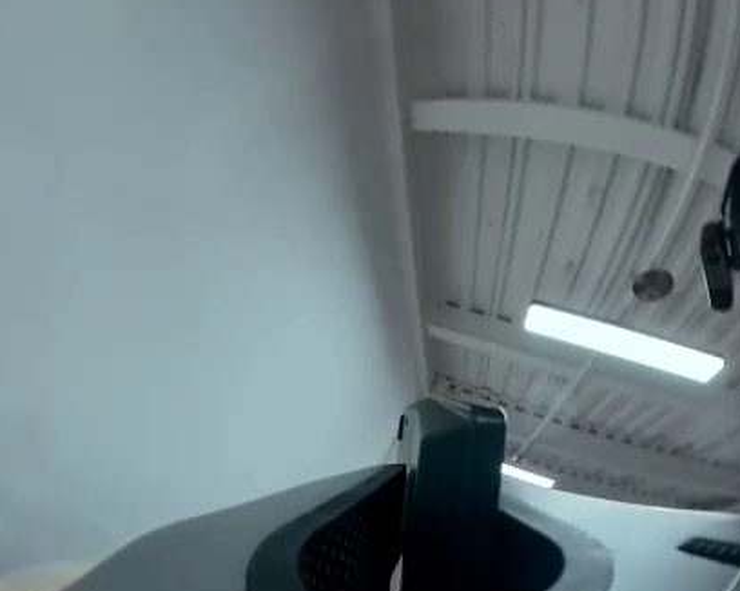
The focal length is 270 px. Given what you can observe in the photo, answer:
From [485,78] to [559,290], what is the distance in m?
1.54

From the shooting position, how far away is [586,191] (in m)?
1.25

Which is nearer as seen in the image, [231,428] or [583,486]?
[231,428]

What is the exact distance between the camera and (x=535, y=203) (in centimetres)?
150.5

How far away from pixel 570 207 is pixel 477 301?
3.942 feet

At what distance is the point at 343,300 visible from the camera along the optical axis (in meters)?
1.52

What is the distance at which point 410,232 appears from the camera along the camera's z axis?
5.637ft

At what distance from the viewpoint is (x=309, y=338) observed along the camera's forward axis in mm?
1366

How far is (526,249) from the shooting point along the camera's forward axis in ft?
5.72

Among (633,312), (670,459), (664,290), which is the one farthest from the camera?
(670,459)

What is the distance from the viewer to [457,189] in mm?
1777

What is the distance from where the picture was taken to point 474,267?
214.6 centimetres

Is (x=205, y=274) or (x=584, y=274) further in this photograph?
(x=584, y=274)

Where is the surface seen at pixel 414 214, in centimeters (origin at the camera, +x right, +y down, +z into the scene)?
(26.8, -51.4, 169.5)

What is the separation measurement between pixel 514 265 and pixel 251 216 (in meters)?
1.78

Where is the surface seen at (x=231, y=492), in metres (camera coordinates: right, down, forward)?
(-0.695, 0.889, 1.076)

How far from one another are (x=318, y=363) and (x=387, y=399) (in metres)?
1.21

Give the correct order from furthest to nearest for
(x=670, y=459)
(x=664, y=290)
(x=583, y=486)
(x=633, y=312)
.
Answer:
1. (x=583, y=486)
2. (x=670, y=459)
3. (x=633, y=312)
4. (x=664, y=290)

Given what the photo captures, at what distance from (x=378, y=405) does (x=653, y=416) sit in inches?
117.95

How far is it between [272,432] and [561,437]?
352.2 cm

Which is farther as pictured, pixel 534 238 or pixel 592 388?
pixel 592 388

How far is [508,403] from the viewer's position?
3.24m

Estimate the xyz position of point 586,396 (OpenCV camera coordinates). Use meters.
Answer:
(2.322, 1.080, 2.253)
